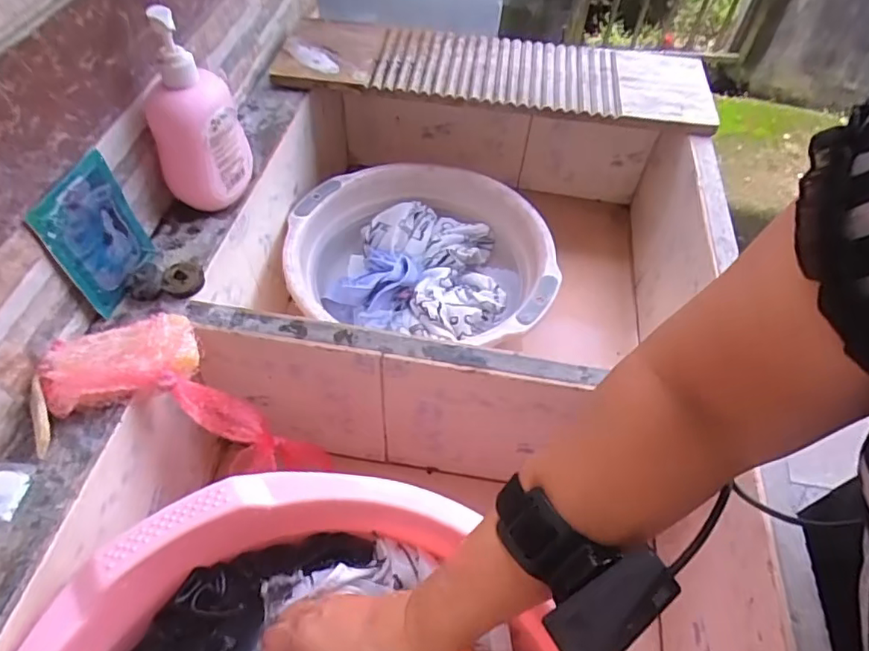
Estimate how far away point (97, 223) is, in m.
0.482
